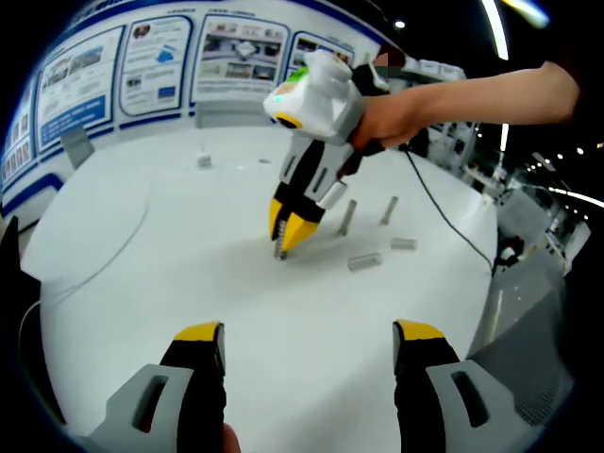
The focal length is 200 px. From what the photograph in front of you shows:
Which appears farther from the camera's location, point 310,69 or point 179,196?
point 179,196

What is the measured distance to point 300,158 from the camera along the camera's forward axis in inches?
8.20

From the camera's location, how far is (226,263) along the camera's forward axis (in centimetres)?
22.7

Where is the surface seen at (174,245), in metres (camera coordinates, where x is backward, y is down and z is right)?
(-0.226, 0.020, -0.175)

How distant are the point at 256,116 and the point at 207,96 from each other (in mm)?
1127

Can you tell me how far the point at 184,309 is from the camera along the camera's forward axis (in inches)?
6.52

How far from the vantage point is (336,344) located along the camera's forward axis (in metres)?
0.17

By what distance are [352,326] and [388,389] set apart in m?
0.08

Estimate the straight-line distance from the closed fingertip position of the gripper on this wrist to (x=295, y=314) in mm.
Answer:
83

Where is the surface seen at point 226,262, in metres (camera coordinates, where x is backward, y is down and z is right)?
(-0.228, 0.038, -0.095)

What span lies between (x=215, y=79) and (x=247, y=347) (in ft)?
7.24

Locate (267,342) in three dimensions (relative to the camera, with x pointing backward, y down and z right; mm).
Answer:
(-163, 103, -35)

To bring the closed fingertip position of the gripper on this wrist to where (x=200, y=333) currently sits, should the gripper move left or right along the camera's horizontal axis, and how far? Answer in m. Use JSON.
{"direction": "left", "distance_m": 0.056}

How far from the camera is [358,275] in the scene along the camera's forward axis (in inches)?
10.01

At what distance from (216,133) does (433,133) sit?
2552mm

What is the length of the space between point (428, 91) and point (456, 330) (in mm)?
303

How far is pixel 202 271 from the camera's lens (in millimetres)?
209

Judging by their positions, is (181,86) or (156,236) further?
(181,86)

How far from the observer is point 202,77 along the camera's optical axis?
4.341 ft

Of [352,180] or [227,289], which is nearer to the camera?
[227,289]

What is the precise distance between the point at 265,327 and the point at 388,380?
13.4cm

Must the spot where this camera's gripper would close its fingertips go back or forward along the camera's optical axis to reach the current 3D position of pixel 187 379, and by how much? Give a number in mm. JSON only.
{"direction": "back", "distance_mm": 70}

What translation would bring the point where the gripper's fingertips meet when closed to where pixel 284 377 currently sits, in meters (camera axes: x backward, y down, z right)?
(-0.023, 0.067, -0.021)

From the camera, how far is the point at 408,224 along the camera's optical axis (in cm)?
40.1

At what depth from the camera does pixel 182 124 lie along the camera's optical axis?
152.7 centimetres

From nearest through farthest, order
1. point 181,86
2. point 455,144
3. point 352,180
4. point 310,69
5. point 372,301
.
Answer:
point 310,69 → point 372,301 → point 352,180 → point 181,86 → point 455,144

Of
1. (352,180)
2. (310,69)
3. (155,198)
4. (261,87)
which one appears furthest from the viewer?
(261,87)
